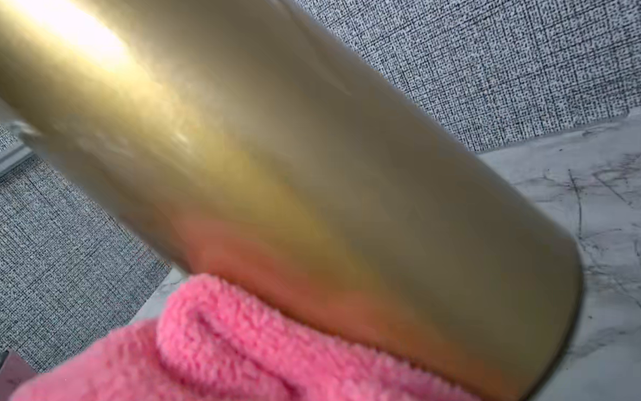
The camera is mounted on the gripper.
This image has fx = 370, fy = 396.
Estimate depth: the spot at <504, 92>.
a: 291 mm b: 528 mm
b
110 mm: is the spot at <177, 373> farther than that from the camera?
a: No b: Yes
a
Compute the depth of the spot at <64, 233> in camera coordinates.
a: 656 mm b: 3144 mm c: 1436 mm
a
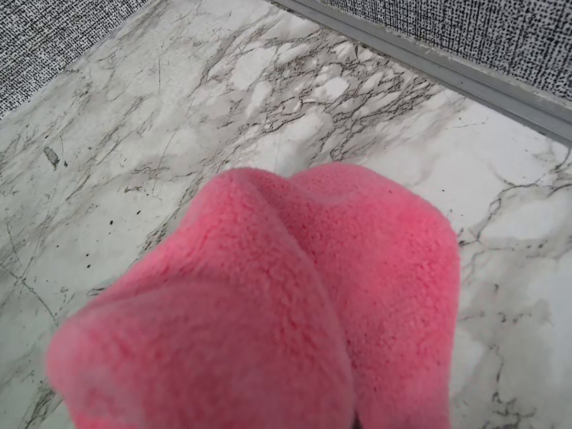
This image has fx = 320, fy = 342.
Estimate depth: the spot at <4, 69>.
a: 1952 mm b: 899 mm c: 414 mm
c
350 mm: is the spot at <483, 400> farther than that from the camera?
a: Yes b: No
b
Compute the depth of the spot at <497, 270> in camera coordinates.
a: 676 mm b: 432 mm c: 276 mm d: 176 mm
d
